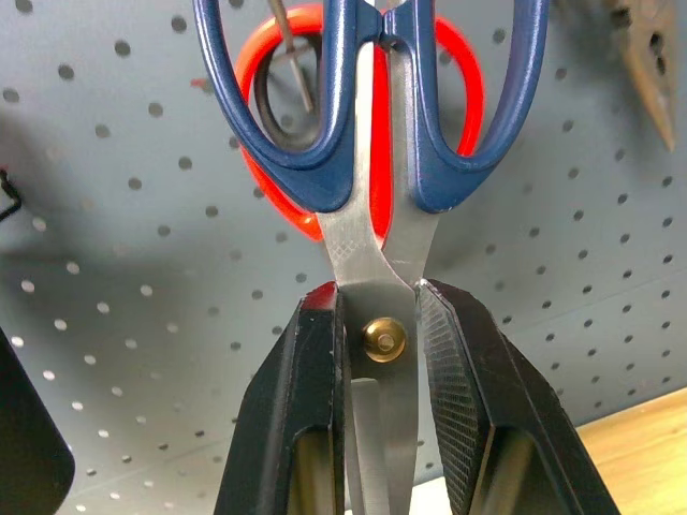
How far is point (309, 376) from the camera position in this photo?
0.219ft

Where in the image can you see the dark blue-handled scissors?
[370, 241]

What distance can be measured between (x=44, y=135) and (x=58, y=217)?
0.039 meters

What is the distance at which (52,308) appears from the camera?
0.742 feet

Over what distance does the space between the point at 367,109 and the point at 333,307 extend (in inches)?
1.59

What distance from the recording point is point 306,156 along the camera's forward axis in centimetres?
8.3

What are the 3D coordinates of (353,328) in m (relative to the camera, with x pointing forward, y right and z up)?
(0.098, 0.003, -0.016)

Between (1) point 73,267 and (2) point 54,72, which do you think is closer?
(2) point 54,72

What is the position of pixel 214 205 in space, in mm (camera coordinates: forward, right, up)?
(210, -63, 26)

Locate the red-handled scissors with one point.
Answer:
(469,97)

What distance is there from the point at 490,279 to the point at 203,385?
7.34 inches

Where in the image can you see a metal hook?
(292, 64)

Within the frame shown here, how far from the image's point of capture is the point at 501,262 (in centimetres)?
24.8

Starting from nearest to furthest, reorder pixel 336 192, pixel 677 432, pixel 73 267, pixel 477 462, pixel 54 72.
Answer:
pixel 477 462
pixel 336 192
pixel 54 72
pixel 73 267
pixel 677 432

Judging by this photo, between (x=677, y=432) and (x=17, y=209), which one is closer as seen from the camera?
(x=17, y=209)

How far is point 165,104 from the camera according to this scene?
0.618 ft

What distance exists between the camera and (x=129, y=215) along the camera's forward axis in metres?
0.208

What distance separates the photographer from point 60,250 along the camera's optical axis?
0.697ft

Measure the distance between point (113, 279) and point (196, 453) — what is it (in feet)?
0.470

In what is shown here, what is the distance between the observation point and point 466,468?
0.067 metres
